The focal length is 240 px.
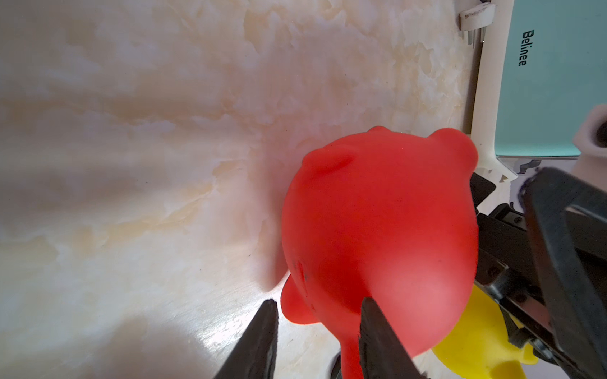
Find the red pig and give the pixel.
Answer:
[379,231]

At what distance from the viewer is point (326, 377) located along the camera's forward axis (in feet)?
0.711

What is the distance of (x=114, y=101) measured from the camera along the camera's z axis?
105 mm

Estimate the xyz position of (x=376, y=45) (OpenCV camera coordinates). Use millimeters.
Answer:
(64, -117, 200)

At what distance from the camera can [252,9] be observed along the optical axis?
0.134 m

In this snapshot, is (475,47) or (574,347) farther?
(475,47)

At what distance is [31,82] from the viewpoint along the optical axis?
0.299 feet

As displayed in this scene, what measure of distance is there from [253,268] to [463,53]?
0.363 m

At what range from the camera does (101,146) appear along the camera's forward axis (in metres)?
0.105

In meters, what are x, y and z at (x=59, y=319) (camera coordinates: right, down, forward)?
(-0.099, 0.049, 0.106)

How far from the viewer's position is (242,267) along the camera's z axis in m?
0.153

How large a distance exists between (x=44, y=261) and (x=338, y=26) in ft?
0.657

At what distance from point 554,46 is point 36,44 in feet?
1.486

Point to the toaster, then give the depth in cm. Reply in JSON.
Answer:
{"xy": [573, 64], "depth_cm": 25.5}

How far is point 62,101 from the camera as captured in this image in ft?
0.317

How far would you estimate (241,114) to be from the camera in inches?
5.46

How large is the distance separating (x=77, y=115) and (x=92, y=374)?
4.14 inches

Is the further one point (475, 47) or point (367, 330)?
point (475, 47)

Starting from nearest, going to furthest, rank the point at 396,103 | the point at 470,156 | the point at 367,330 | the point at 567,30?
the point at 367,330 → the point at 470,156 → the point at 396,103 → the point at 567,30
